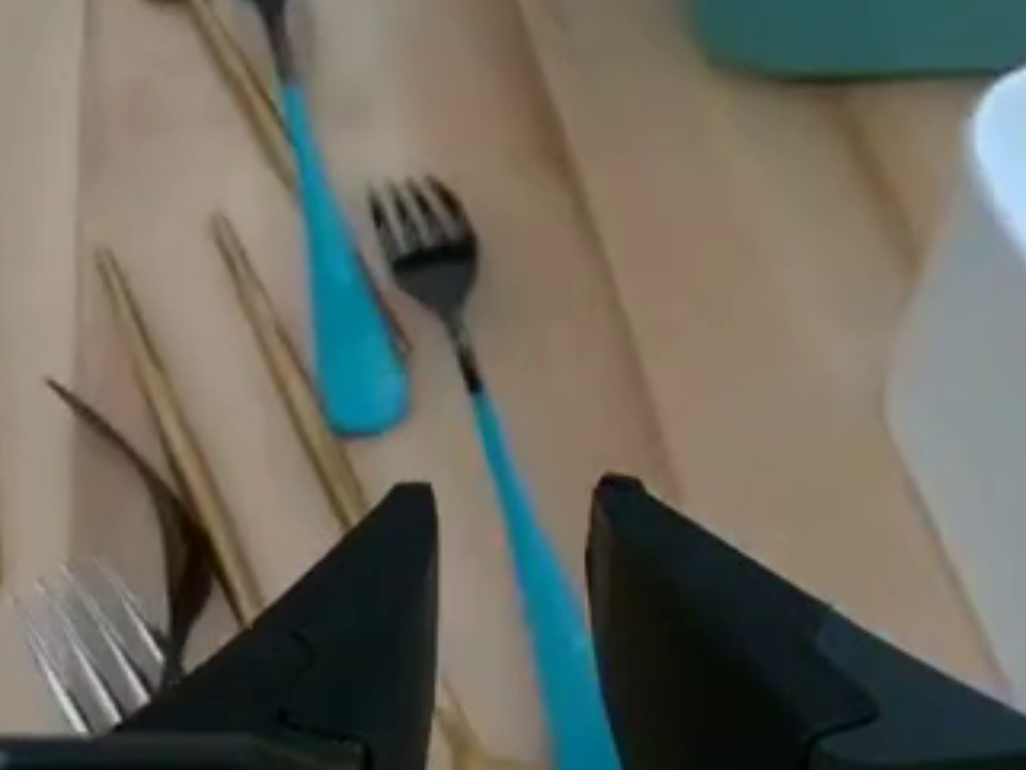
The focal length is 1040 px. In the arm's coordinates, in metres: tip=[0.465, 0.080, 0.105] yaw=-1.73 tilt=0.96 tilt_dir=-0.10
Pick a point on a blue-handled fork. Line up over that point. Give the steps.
Blue-handled fork: pixel (548, 605)
Spot straight below the gripper: (525, 764)
Error right in the picture ≈ 0.006 m
Error up in the picture ≈ 0.031 m
Picture right, in the arm's axes = (cos(yaw), sin(yaw)) = (cos(-1.73), sin(-1.73)) = (-0.159, -0.987)
Picture up, in the arm's axes = (-sin(yaw), cos(yaw)) = (0.987, -0.159)
Move = error right * picture right + error up * picture up = 0.006 * (-0.159, -0.987) + 0.031 * (0.987, -0.159) = (0.030, -0.011) m
New position = tip + move = (0.465, 0.080) + (0.030, -0.011) = (0.495, 0.069) m
Distance to move = sqrt(0.030^2 + (-0.011)^2) = 0.032 m
Lined up before moving (within 0.02 m)? 0.032 >= 0.02, so no
